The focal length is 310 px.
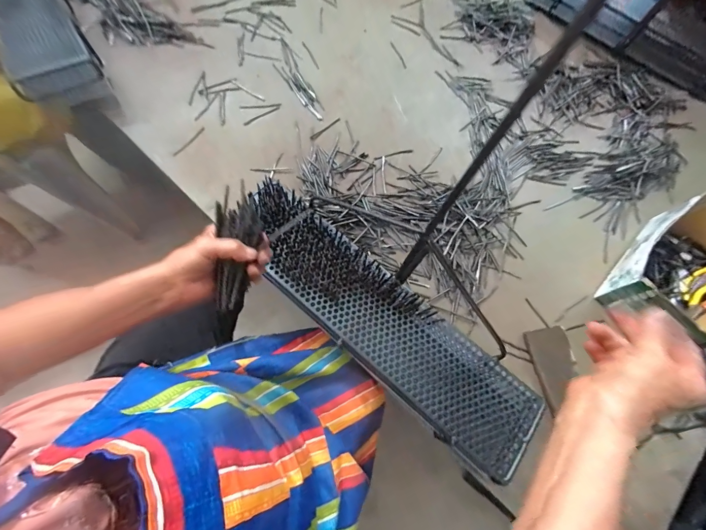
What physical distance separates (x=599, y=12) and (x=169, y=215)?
1457 mm

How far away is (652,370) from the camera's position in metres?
0.248

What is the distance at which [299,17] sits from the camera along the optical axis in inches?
33.99

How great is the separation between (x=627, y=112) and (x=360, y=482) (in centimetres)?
107.7

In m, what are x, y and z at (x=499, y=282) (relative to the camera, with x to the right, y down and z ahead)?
(0.308, 0.037, 0.646)

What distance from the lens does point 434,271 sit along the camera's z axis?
0.635m

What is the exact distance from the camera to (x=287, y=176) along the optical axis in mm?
682

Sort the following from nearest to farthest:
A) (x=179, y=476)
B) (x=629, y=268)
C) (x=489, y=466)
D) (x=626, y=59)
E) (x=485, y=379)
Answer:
1. (x=179, y=476)
2. (x=489, y=466)
3. (x=485, y=379)
4. (x=629, y=268)
5. (x=626, y=59)

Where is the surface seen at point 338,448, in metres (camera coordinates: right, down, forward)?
(-0.023, 0.296, 0.496)

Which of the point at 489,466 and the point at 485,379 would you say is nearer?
the point at 489,466

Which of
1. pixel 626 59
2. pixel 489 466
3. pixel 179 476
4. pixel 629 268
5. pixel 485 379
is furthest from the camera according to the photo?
pixel 626 59

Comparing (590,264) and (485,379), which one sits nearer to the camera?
(485,379)

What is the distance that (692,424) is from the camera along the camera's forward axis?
1.809 feet

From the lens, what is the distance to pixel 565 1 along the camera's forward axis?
34.55 inches

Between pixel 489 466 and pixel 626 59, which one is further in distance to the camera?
pixel 626 59

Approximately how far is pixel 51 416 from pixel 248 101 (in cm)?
72.3

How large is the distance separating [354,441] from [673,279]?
743 mm

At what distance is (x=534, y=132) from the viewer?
780 mm

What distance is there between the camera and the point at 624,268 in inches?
23.75

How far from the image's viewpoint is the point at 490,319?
0.611 meters

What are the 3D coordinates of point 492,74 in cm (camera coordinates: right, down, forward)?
(37.3, -50.9, 82.5)

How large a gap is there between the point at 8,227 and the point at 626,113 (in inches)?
62.90

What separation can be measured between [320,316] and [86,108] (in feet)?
2.548
